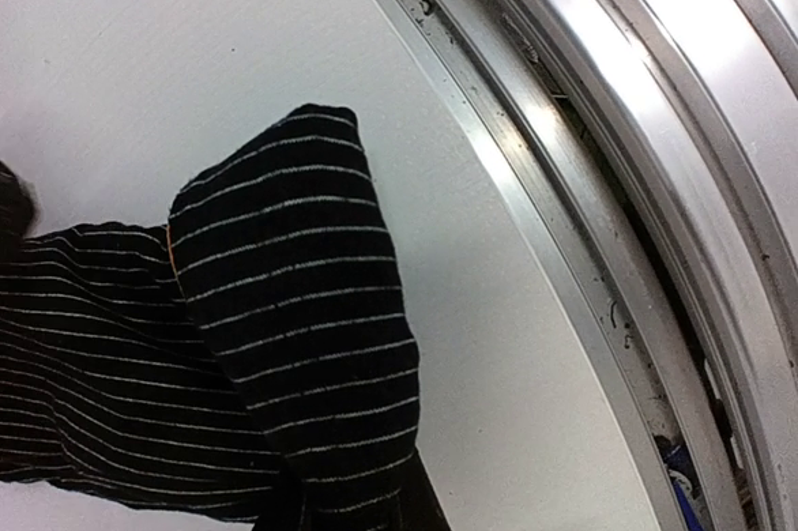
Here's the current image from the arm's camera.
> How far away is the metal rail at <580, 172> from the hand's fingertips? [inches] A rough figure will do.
Approx. 3 in.
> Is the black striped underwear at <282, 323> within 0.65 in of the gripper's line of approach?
No.
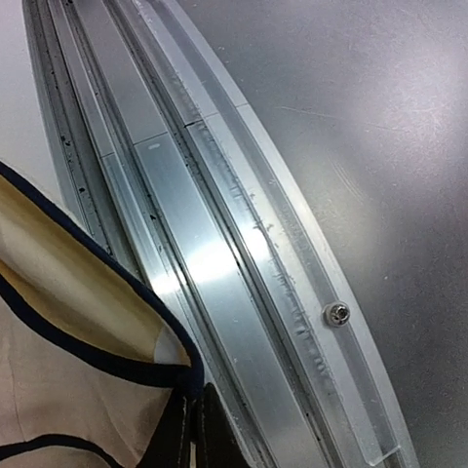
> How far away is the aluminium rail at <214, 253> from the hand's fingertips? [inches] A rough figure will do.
Approx. 3 in.
